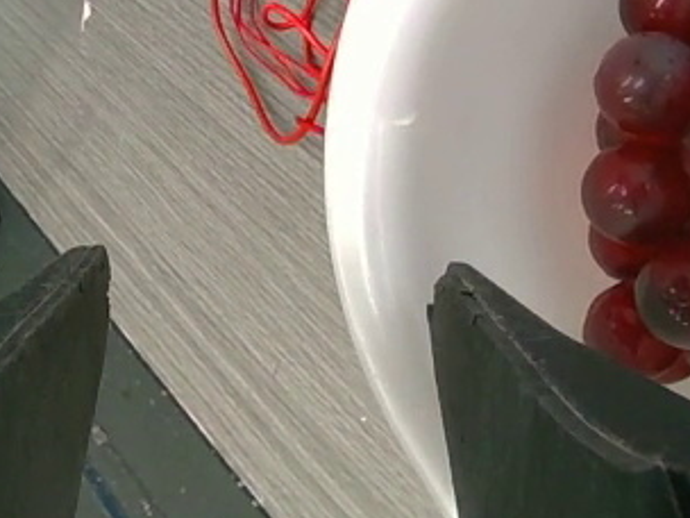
relative depth the spot at pixel (130, 37) wrt the spot at pixel (634, 203)	22.2 cm
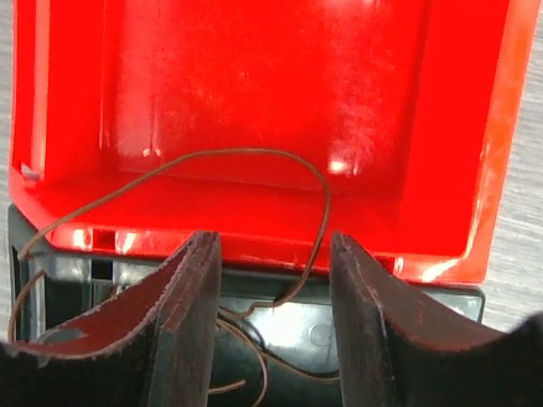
relative depth the spot at pixel (192, 148) wrt the spot at pixel (351, 284)	12.4 cm
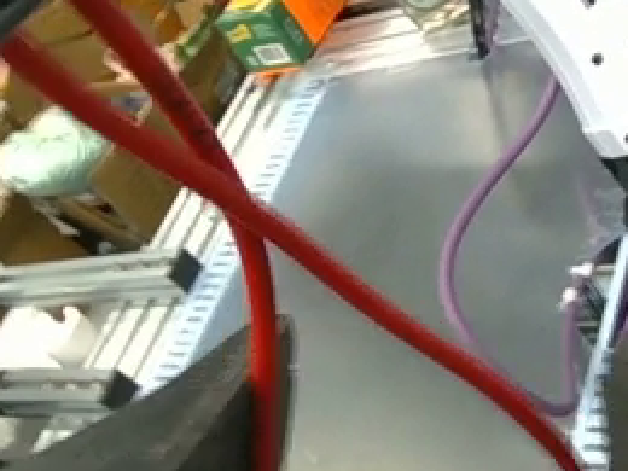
relative depth the spot at pixel (194, 322) wrt the spot at pixel (595, 336)	24.0 cm
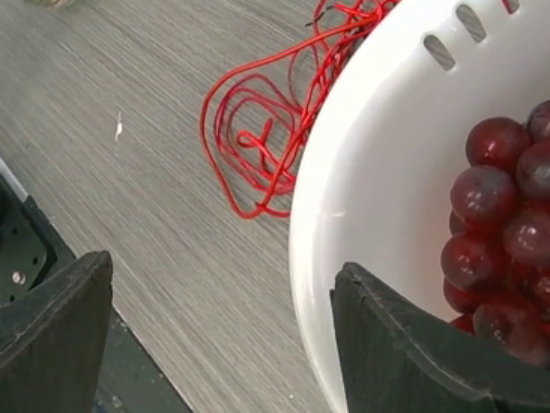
relative depth the spot at pixel (447, 220) wrt the spot at pixel (314, 362)	4.4 cm
